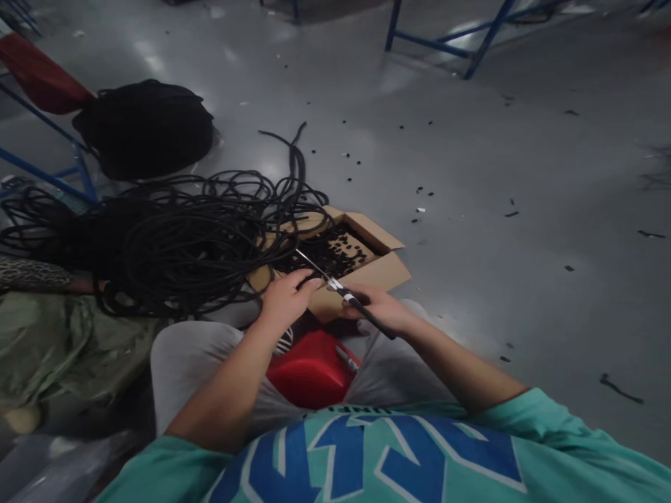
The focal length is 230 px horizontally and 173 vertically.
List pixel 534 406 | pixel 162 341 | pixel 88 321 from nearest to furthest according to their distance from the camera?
1. pixel 534 406
2. pixel 162 341
3. pixel 88 321

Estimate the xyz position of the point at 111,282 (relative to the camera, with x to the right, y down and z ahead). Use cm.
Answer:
(-103.5, 18.8, 94.0)

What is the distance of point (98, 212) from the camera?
896 millimetres

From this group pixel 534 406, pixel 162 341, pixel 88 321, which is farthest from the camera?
pixel 88 321

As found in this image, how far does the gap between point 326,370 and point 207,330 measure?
9.90 inches

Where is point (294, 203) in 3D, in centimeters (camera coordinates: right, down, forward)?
(-21.1, -32.1, 115.3)

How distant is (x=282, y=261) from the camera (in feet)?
3.27

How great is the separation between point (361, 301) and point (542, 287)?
111.6cm

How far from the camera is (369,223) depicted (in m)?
1.08

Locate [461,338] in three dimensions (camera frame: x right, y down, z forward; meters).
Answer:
(0.469, 0.437, 0.928)

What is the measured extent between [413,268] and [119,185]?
1848 millimetres

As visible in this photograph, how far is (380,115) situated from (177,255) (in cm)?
161.9

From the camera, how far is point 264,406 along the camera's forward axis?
0.32 meters

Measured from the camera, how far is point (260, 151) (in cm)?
142.6

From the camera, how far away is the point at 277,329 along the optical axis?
0.878 feet

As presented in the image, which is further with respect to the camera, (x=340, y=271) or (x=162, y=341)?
(x=340, y=271)

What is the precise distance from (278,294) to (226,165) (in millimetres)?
1463

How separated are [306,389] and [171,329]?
0.922 feet

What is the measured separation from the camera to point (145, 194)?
1232 millimetres

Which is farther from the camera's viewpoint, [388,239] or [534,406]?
[388,239]

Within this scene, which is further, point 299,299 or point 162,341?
point 162,341

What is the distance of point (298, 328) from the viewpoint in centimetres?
75.2

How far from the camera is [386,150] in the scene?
55.40 inches
